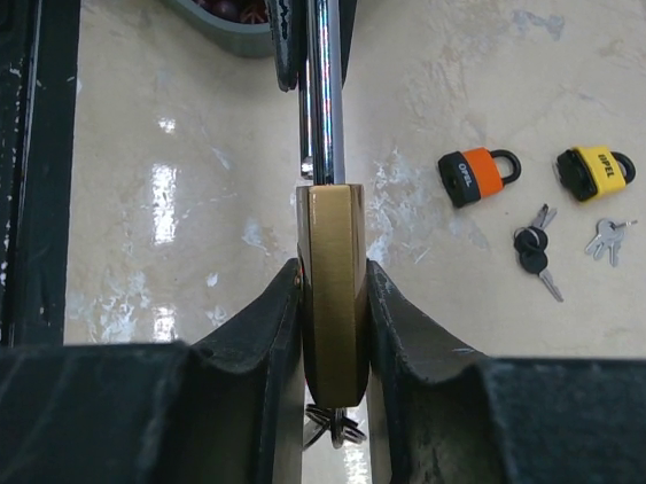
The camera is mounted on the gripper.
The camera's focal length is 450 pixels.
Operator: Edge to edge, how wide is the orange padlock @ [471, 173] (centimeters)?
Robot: roughly 4.1cm
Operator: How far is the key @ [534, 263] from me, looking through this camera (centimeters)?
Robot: roughly 37.5cm
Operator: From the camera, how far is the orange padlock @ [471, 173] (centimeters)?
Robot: roughly 37.4cm
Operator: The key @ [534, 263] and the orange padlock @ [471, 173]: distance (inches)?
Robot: roughly 3.6in
